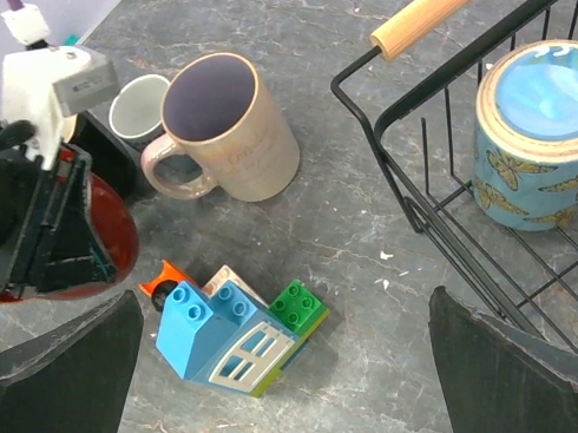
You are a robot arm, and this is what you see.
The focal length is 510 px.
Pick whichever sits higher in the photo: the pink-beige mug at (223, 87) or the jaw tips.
The pink-beige mug at (223, 87).
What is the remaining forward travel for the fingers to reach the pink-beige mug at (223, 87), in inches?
Roughly 11.6 in.
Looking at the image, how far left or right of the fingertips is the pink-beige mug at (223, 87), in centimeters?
5.4 cm left.
